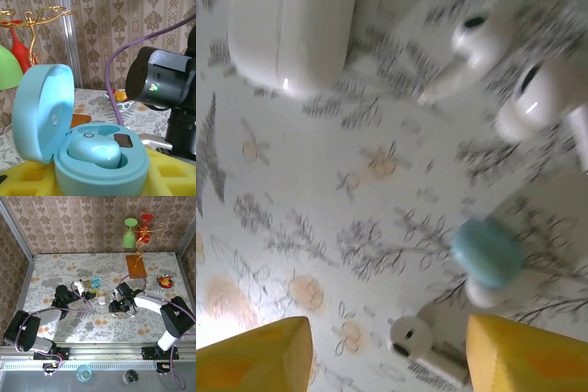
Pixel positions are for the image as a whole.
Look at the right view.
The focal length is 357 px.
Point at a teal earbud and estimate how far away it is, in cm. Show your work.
Position in the image: (486, 252)
Endpoints: (461, 225), (513, 278)
Apparent span = √((513 - 461)² + (278 - 225)²) = 74 px
Real span ≈ 2.1 cm
Depth = focal length · real span / apparent span = 357 · 2.1 / 74 = 10.1 cm
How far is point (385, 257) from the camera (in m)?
0.13
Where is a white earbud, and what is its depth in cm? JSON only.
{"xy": [410, 337], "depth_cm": 12.1}
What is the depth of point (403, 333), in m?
0.12
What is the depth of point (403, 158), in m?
0.12
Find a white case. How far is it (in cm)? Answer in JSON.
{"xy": [291, 29], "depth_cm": 10.5}
